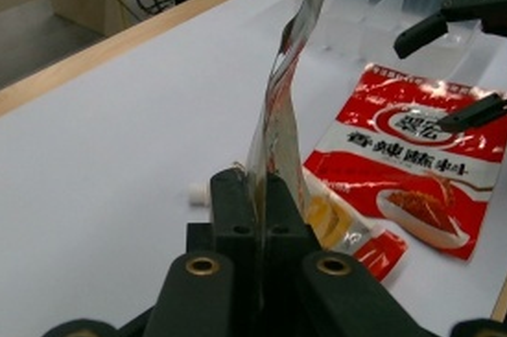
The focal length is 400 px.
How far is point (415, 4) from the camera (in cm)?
56.4
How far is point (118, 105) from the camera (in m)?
0.470
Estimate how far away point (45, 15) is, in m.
2.067
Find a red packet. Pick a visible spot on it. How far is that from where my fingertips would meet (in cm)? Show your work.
Where the fingertips would meet: at (237, 205), depth ≈ 11.4 cm
Red packet: at (413, 174), depth ≈ 35.2 cm
Ahead = object depth - fingertip depth = 35.2 - 11.4 = 23.8 cm
Right of the fingertips ≈ 17.6 cm
Down from the fingertips ≈ -1.2 cm
Straight-line distance = √(ahead² + right² + down²) = √(23.8² + 17.6² + (-1.2)²) = 29.6 cm
